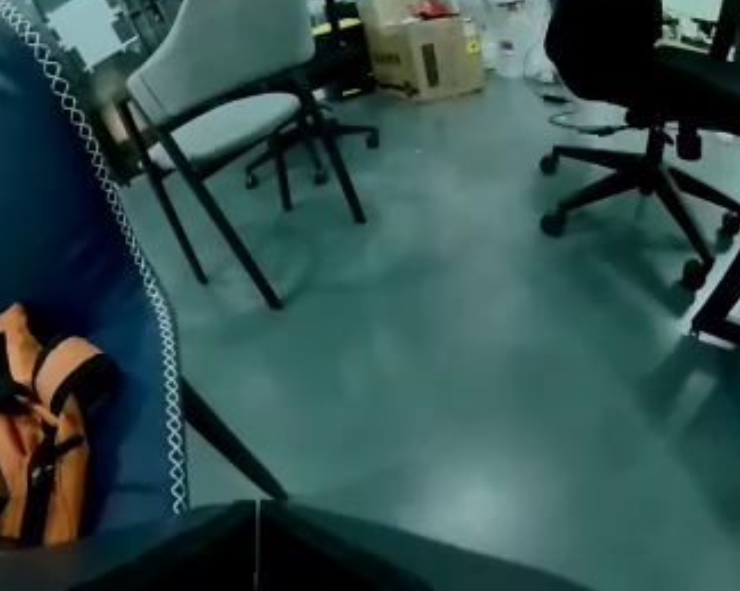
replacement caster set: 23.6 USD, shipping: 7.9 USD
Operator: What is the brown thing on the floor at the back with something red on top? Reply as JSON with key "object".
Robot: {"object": "cardboard box"}
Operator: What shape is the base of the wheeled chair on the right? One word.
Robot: Star
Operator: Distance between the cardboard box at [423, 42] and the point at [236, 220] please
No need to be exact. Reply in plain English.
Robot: A straight line from the cardboard box at [423, 42] to the point at [236, 220] would be 1.5 m long.
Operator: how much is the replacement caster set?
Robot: 23.6 USD
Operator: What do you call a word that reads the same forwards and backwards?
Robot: It's called a palindrome.
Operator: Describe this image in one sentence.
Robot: A view low over a shiny grey-green floor in a workspace, with a pale chair, black wheeled office chairs, a cardboard box at the back, and a dark blue surface with white zigzag stitching holding an orange-and-black item on the left.
